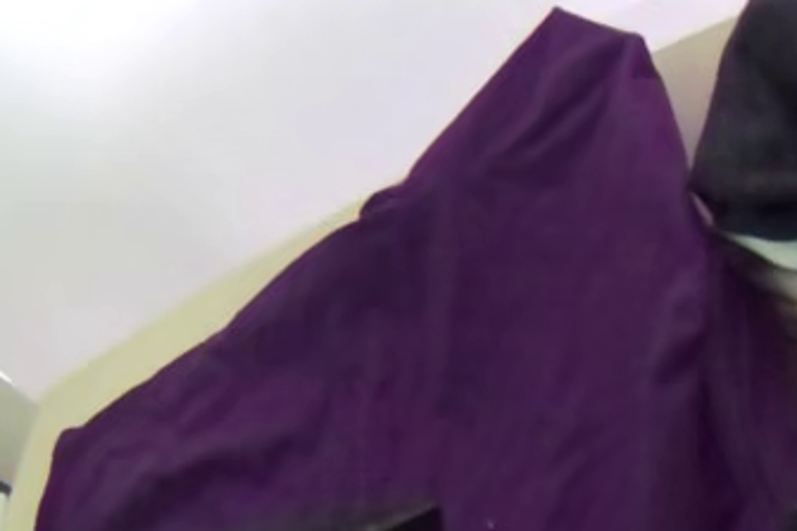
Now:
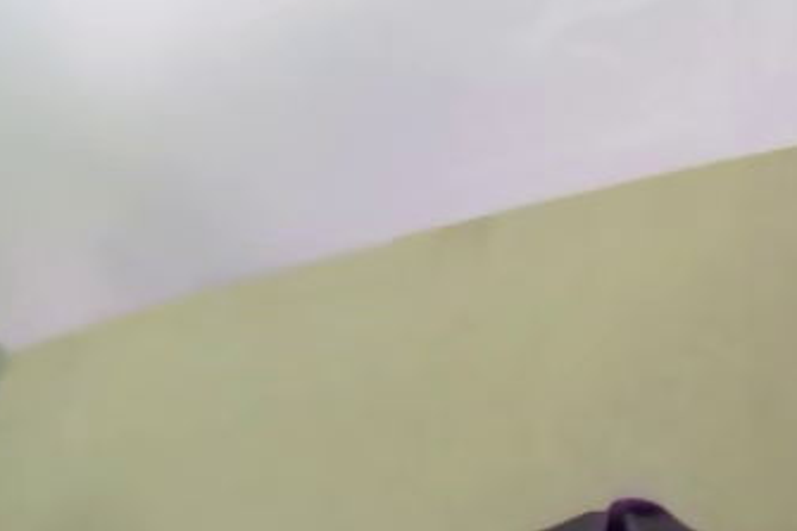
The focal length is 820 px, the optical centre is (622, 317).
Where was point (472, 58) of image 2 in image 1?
[405, 30]
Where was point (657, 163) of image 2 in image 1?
hidden
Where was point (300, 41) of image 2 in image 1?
[251, 46]
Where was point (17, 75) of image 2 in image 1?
[9, 131]
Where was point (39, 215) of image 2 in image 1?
[51, 263]
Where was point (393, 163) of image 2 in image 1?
[357, 145]
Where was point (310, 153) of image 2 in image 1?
[281, 151]
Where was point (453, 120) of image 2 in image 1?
[401, 92]
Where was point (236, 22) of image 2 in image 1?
[192, 41]
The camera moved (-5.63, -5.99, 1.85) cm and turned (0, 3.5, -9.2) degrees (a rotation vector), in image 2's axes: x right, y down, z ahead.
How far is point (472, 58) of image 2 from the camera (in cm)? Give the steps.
In image 1: (405, 30)
Lens distortion: too large to triangulate
Estimated depth ≈ 54.1 cm
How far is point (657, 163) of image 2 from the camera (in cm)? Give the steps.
In image 1: hidden, so can't triangulate
Estimated depth ≈ 59.5 cm
